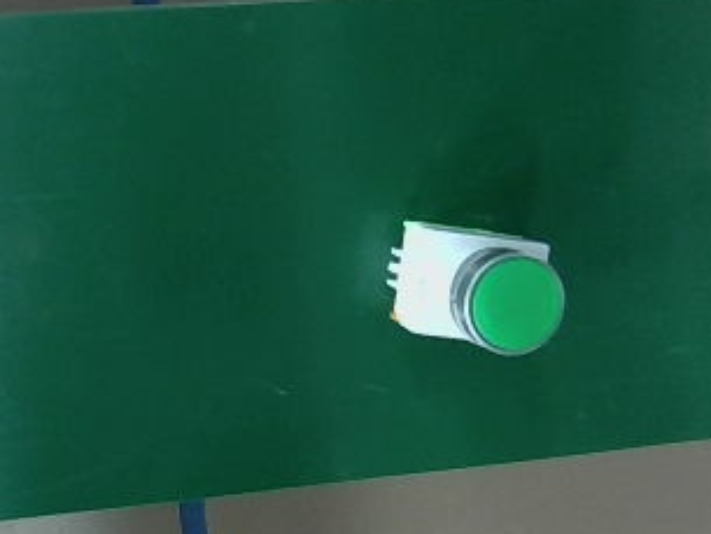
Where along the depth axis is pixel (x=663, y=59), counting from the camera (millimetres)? Approximately 358 mm
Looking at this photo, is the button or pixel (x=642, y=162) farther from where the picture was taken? Pixel (x=642, y=162)
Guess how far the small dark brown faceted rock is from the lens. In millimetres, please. The camera can't see the small dark brown faceted rock from here.
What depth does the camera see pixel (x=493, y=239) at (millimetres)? Approximately 320 mm
